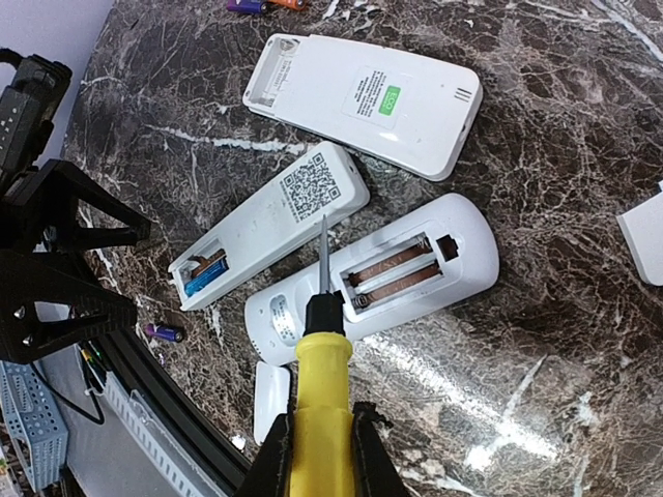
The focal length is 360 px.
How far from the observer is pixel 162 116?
277 millimetres

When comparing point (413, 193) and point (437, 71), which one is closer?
point (437, 71)

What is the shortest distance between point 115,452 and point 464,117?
50.1cm

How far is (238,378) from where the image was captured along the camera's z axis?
0.230 meters

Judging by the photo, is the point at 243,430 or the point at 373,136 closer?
the point at 373,136

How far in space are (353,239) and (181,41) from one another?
0.812 feet

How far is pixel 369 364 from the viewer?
181mm

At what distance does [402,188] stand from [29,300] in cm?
18.8

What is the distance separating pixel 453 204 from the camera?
142mm

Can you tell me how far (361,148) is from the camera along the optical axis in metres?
0.164

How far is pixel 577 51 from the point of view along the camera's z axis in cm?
12.1

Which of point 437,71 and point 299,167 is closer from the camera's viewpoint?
point 437,71

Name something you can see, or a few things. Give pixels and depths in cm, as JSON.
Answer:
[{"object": "screwdriver", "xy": [321, 343], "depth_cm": 10.5}]

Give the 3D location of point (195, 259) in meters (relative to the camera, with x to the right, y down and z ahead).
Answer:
(-0.082, 0.007, 0.222)

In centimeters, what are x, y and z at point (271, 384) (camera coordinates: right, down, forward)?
(-3.1, 8.4, 20.8)

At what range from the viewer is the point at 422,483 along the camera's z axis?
163 mm

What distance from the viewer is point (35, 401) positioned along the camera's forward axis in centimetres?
44.6
